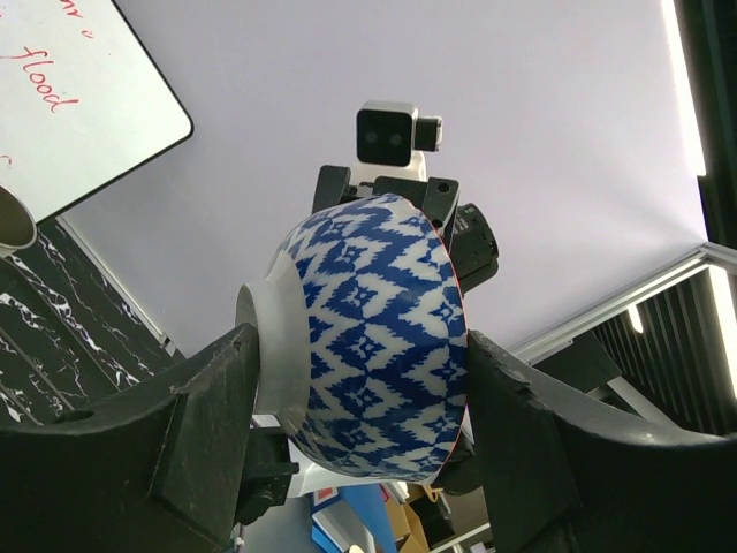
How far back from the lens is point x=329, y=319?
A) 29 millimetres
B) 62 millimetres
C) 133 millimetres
C) 133 millimetres
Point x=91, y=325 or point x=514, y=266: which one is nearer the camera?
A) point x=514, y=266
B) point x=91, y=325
B) point x=91, y=325
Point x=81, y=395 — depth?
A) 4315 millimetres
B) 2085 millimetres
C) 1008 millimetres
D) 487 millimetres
D) 487 millimetres
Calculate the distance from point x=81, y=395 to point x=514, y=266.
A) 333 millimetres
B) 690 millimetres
B) 690 millimetres
